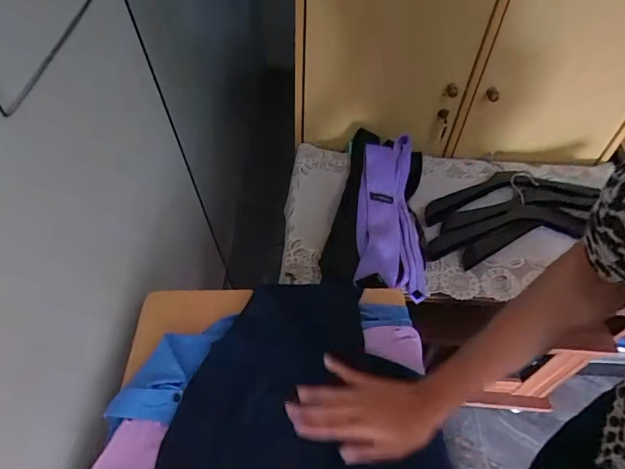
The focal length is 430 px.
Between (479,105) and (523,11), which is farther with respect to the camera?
(479,105)

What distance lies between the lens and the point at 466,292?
783 mm

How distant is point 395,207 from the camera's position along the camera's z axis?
85.5 centimetres

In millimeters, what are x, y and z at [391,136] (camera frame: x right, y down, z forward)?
(190, -235, 1050)

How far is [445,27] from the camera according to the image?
760mm

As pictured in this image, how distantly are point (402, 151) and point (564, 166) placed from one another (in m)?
0.416

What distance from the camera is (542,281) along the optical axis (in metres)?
0.438

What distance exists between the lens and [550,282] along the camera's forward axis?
431 millimetres

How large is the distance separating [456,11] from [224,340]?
0.648 meters

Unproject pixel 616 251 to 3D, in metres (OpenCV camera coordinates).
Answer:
(0.232, 0.013, 0.339)

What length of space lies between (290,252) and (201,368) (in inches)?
12.06

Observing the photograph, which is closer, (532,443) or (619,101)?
(619,101)

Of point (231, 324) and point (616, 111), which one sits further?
point (616, 111)

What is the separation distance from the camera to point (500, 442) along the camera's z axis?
1224mm

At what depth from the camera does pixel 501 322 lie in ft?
1.468

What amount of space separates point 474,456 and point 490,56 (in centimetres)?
103.5

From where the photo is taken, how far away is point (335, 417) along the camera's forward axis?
1.614ft

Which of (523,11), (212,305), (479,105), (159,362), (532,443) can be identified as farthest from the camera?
(532,443)

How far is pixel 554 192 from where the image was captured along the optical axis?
90.6 centimetres

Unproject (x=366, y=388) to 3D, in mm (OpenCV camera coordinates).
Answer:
(62, 180, 510)

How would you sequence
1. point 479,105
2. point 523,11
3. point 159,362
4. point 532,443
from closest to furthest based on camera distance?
point 159,362 → point 523,11 → point 479,105 → point 532,443

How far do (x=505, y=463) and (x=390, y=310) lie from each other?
0.875 metres

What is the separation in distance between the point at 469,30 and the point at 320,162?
39.1 cm
